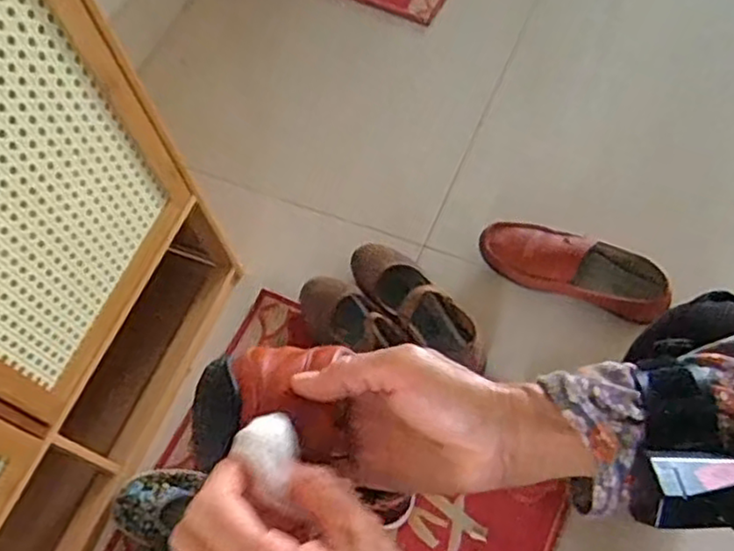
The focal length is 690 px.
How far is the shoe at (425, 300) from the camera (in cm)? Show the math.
Opposite edges: (355, 249), (484, 369)
Physical span across the line of sight ~ 22.9 cm
Span in the image = sqrt((484 - 355)**2 + (369 - 249)**2) = 176 px
Depth = focal length * physical span / span in the image = 690 * 22.9 / 176 = 89.8 cm
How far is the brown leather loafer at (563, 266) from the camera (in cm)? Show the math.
Opposite edges: (479, 237), (671, 301)
Physical span across the line of sight ~ 27.1 cm
Span in the image = sqrt((671 - 479)**2 + (301 - 237)**2) = 202 px
Depth = focal length * physical span / span in the image = 690 * 27.1 / 202 = 92.6 cm
